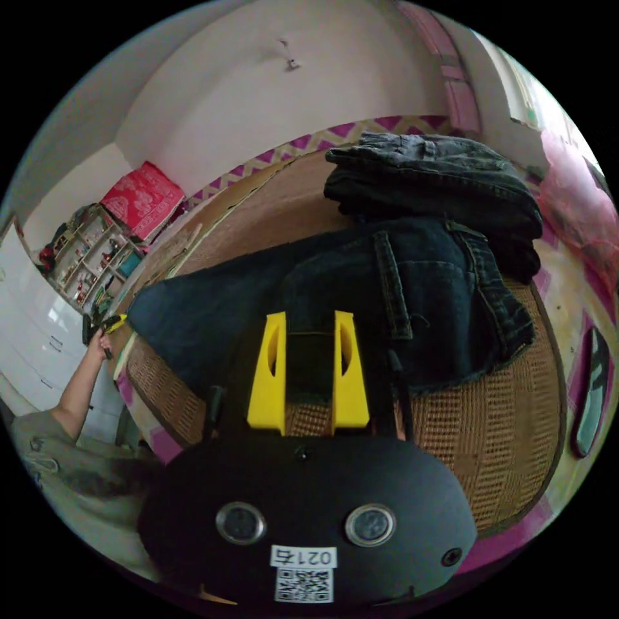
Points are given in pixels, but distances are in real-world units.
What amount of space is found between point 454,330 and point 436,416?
0.385 ft

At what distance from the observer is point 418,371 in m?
0.19

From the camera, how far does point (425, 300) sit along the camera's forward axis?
20.4 cm

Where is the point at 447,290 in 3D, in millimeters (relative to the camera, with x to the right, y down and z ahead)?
(172, -30, 190)

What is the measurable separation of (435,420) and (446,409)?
0.068 ft

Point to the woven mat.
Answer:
(503,438)

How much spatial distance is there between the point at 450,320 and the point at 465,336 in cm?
2.9

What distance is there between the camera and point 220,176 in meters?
1.99

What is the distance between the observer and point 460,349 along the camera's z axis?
17.2 cm

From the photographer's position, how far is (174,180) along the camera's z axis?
2.02m

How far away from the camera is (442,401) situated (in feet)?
0.64

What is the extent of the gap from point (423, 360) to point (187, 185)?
3.59 meters

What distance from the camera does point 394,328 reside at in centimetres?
20.6

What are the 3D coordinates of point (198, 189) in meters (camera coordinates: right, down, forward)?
(-1.798, -2.007, 2.189)

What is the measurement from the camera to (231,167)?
185.2 cm
